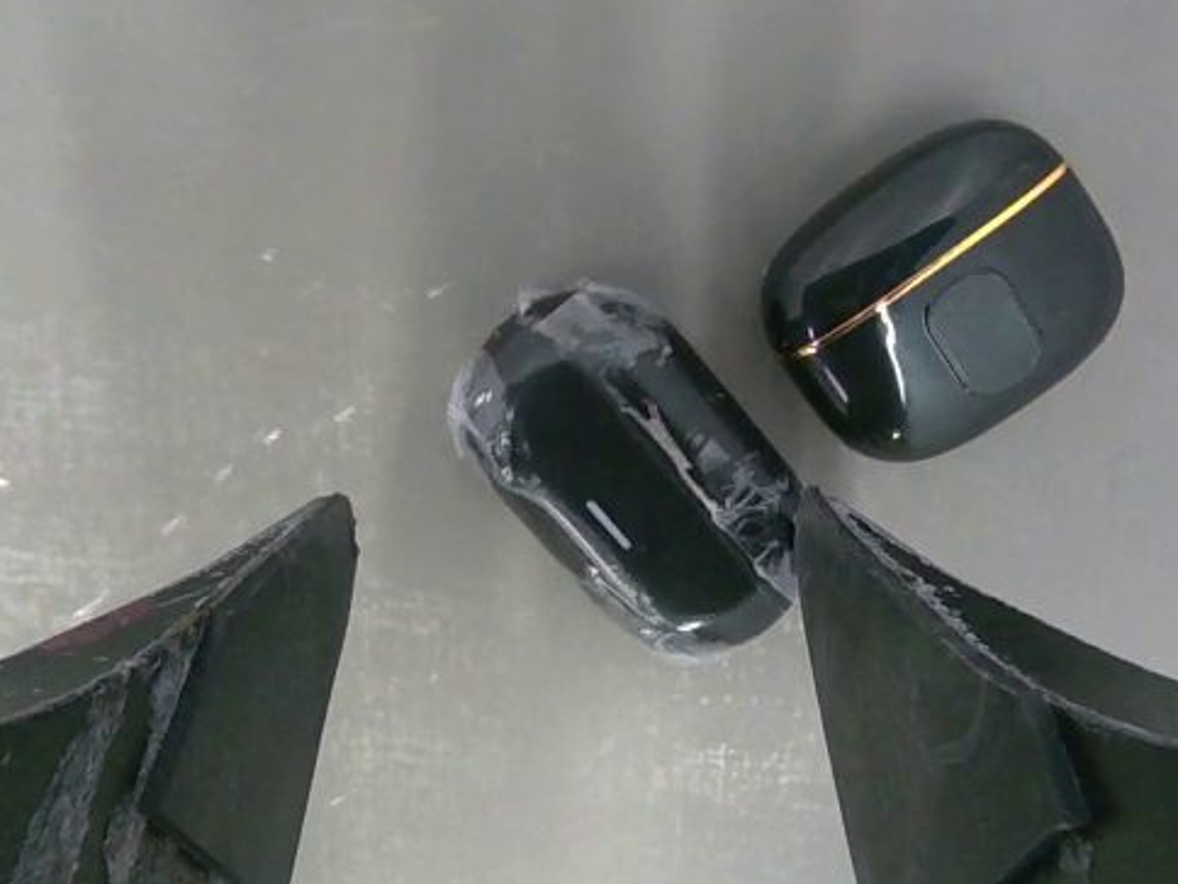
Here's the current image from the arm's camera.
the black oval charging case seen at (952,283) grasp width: 2 inches.
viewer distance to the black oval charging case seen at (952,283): 6 inches.
